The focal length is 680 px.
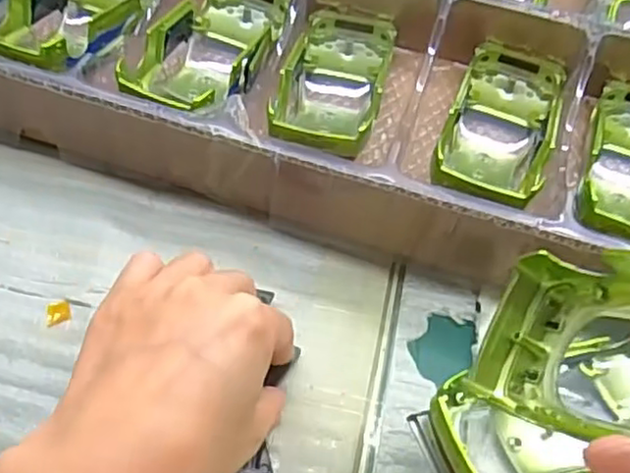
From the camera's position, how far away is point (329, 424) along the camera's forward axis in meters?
0.293

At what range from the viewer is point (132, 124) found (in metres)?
0.328

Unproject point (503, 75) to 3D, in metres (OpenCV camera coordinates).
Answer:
(0.110, -0.094, 0.413)

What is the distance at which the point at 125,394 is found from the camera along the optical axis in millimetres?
204

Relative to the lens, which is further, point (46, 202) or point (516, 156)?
point (516, 156)

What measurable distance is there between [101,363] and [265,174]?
5.43 inches

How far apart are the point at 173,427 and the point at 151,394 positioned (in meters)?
0.012

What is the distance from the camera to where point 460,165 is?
0.379m

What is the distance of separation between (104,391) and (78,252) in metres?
0.137

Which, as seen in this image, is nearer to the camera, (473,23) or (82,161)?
(82,161)

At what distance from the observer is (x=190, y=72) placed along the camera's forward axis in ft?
1.299

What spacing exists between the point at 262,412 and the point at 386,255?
0.406 ft

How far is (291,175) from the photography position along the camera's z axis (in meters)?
0.332

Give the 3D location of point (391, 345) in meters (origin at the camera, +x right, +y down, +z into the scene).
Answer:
(0.036, 0.052, 0.320)

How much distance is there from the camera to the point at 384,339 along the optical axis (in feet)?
1.056

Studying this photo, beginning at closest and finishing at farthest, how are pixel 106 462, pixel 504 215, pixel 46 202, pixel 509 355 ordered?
1. pixel 106 462
2. pixel 509 355
3. pixel 504 215
4. pixel 46 202

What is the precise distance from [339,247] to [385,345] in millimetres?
58

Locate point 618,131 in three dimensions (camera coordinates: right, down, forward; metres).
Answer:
(0.172, -0.059, 0.404)

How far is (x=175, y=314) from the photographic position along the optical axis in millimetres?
224

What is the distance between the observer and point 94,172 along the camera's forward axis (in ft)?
1.178

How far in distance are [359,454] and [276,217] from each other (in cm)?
12.5

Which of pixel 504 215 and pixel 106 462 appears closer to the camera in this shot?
pixel 106 462

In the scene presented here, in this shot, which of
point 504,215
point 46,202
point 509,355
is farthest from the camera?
point 46,202
